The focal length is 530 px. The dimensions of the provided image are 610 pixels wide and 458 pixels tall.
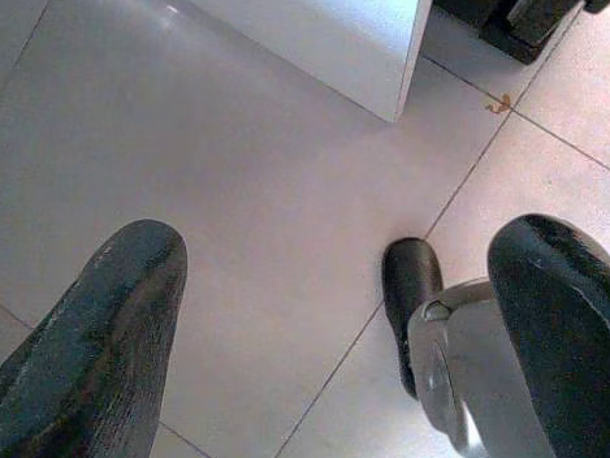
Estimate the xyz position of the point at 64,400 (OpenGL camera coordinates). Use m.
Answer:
(-0.026, -0.019, -0.058)

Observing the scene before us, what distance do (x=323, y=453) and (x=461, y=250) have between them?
0.29 metres

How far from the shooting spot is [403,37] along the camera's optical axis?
29.7cm

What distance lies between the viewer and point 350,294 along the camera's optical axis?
63.0 cm

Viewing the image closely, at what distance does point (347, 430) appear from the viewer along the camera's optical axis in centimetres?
63.6

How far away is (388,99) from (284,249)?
0.23 metres

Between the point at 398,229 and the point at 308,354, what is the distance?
0.604 feet

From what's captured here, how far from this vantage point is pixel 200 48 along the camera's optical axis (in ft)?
2.12

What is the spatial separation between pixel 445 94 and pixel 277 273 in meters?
0.29

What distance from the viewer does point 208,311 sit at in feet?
2.15

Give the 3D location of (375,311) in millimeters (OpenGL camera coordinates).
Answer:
(83, -98, -628)

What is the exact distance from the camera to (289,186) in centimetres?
63.5

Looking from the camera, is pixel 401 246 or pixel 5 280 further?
pixel 5 280

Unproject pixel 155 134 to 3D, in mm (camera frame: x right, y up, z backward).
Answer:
(-185, 117, -658)

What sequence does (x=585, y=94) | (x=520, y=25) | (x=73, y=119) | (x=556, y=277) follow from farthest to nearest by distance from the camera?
(x=73, y=119), (x=585, y=94), (x=520, y=25), (x=556, y=277)

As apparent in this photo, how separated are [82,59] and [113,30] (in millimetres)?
55

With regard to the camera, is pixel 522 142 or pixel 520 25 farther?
pixel 522 142

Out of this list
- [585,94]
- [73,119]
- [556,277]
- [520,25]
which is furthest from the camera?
[73,119]

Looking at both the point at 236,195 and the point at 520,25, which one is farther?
the point at 236,195

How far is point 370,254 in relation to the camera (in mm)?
626

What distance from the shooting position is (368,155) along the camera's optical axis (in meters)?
0.62

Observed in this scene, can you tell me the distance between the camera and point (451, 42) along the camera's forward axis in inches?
23.90
